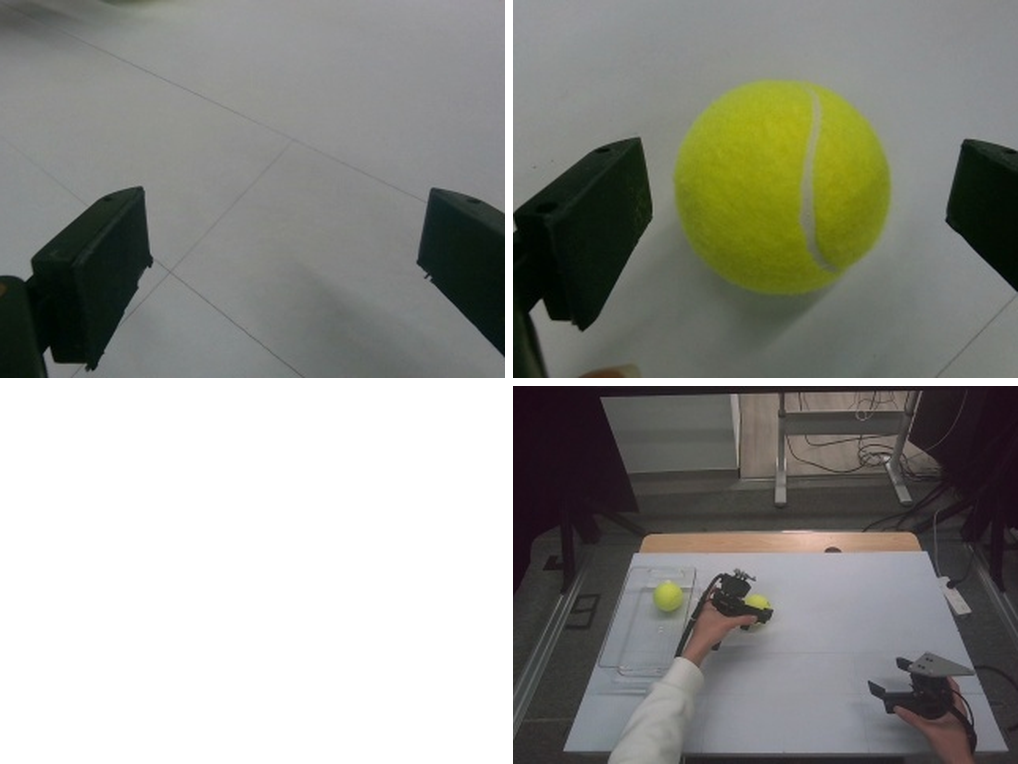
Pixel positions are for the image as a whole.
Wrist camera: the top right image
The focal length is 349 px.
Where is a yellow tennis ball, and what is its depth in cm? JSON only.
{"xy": [783, 186], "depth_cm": 8.0}
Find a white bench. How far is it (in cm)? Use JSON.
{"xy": [557, 66], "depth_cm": 14.6}
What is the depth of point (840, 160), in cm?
8.4
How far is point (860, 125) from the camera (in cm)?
9.2
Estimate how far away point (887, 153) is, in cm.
15.6
